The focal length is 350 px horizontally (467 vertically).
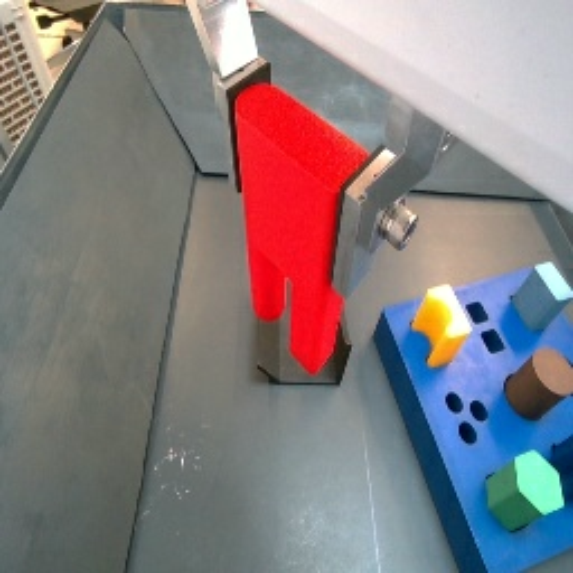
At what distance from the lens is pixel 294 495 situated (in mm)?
375

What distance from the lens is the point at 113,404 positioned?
14.48 inches

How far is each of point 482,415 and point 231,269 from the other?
0.35 meters

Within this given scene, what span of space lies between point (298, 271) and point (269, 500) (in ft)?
0.95

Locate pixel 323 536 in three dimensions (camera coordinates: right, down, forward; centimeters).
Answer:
(4.5, 19.4, 35.8)

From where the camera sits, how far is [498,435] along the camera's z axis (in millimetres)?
366

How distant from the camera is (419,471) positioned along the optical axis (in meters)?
0.39

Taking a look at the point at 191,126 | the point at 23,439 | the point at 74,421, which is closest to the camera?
the point at 23,439

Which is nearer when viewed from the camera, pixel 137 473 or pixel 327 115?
pixel 137 473

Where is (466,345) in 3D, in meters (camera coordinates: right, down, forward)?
(0.224, 0.053, 0.416)

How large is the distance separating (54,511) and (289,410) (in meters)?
0.24

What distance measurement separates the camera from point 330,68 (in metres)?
0.60

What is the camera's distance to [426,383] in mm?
390

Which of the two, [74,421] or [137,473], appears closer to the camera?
[74,421]

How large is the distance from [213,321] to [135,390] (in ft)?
0.40

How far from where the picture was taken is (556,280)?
40.3cm

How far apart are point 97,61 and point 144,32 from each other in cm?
11.6

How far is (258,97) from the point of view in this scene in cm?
12.8

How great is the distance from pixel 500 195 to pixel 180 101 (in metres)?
0.58

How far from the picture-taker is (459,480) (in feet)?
1.12

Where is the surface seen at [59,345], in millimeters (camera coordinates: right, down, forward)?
(-220, 44, 345)

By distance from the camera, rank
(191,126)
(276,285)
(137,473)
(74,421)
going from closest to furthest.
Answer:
(276,285)
(74,421)
(137,473)
(191,126)

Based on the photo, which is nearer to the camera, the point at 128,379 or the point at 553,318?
the point at 128,379
